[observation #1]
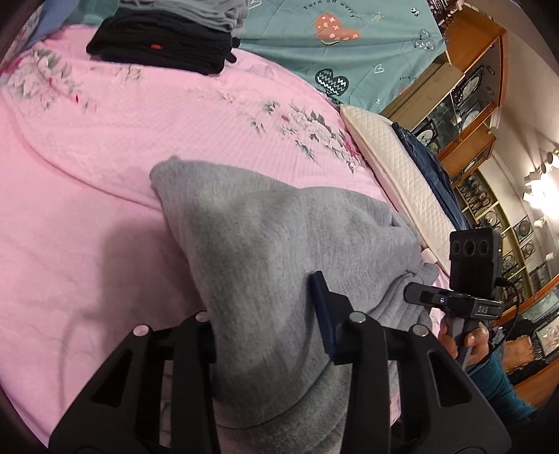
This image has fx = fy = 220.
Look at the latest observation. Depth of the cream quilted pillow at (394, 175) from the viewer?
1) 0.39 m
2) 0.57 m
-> 2
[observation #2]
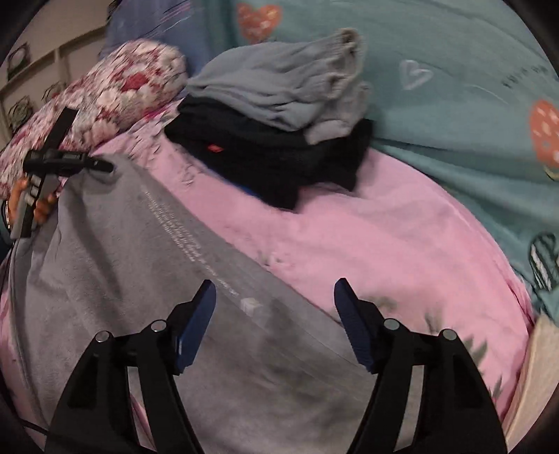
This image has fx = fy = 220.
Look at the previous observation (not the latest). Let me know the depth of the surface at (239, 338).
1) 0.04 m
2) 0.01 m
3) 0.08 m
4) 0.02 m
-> 3
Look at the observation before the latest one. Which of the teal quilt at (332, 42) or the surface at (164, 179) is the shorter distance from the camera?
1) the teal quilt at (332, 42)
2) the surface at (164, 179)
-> 2
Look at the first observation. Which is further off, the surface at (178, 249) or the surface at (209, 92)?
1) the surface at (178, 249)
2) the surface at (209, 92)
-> 2
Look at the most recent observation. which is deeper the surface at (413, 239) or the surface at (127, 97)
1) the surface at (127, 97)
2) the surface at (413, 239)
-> 1
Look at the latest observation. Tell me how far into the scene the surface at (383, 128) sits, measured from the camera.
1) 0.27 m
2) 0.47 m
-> 1
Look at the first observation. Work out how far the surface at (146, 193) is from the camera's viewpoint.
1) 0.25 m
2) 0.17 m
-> 2
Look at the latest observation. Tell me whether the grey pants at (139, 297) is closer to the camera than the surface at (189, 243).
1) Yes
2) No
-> 1
